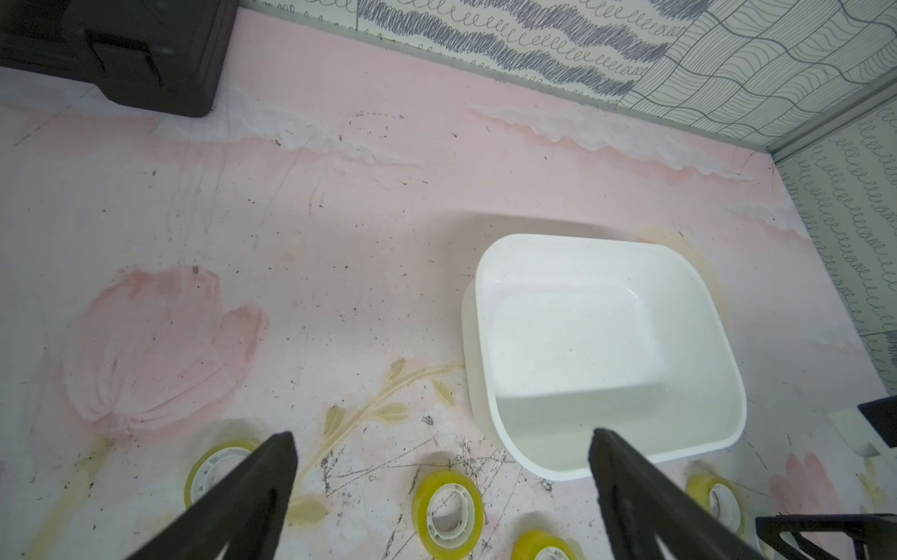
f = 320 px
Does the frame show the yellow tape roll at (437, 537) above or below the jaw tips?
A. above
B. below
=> B
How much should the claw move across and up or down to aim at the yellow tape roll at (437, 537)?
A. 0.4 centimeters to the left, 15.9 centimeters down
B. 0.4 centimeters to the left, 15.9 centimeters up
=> A
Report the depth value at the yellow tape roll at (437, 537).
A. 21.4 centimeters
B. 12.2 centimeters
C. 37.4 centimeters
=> A
